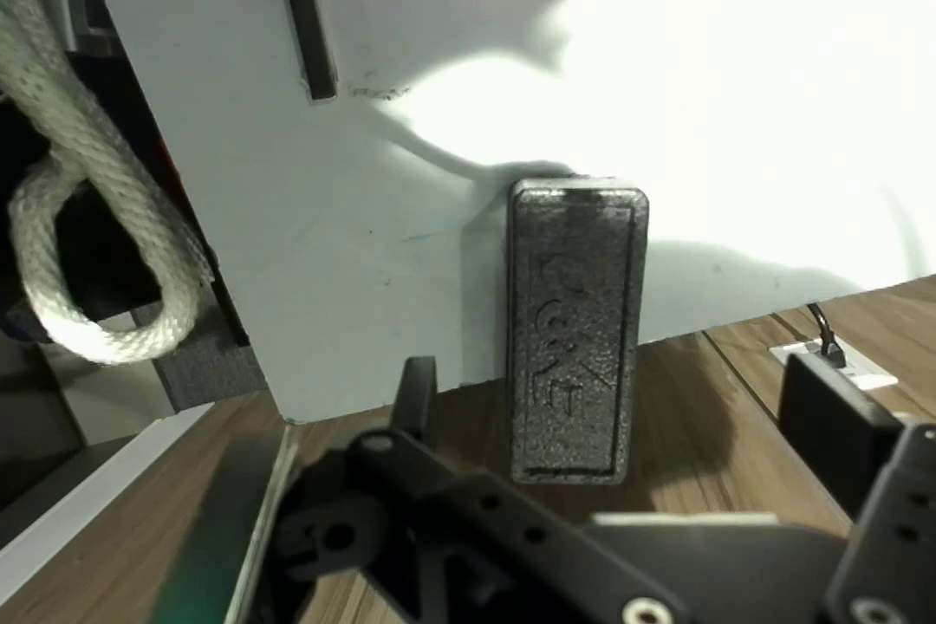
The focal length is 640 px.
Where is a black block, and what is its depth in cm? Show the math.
Pixel: (581, 329)
Endpoints: (571, 483), (578, 178)
Apparent span = √((578 − 571)² + (483 − 178)²) = 305 px
True span ≈ 12.4 cm
Depth = focal length × true span ÷ apparent span = 640 × 12.4 ÷ 305 = 26.0 cm
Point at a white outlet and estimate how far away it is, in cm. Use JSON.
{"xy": [868, 373], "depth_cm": 70.9}
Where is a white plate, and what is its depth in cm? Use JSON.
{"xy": [353, 278], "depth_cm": 27.7}
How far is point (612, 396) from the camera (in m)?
0.251
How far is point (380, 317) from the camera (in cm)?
28.2
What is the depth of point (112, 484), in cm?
110.3
